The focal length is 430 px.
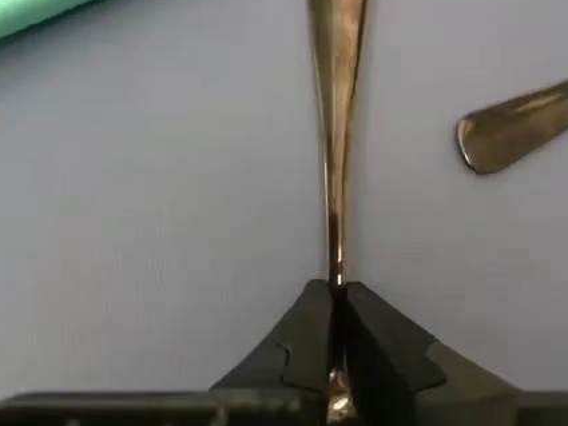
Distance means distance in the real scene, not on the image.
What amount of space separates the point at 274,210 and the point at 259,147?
13 mm

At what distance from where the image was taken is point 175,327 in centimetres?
8.7

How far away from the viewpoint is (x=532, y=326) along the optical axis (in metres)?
0.088

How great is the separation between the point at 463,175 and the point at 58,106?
8.3cm

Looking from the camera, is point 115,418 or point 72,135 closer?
point 115,418

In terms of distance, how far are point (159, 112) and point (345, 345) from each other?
0.200ft

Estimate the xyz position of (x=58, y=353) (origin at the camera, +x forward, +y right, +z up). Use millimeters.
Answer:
(86, -45, -28)

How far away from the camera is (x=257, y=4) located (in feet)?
0.291

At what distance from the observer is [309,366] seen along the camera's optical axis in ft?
0.209

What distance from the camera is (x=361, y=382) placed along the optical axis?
8.1 centimetres

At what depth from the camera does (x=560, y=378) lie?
8.8 centimetres

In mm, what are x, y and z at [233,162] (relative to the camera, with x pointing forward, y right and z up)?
(88, -10, 10)

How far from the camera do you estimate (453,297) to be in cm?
8.8

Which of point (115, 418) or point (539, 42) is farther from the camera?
point (539, 42)

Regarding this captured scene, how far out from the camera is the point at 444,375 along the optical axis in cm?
6.0

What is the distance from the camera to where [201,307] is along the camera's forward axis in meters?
0.087

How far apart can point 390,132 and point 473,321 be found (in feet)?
0.140

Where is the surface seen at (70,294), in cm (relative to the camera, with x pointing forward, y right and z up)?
(8.7, -4.2, -1.6)

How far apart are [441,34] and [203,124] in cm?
5.3

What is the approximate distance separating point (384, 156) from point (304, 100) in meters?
0.020

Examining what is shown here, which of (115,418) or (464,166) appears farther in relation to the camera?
(464,166)
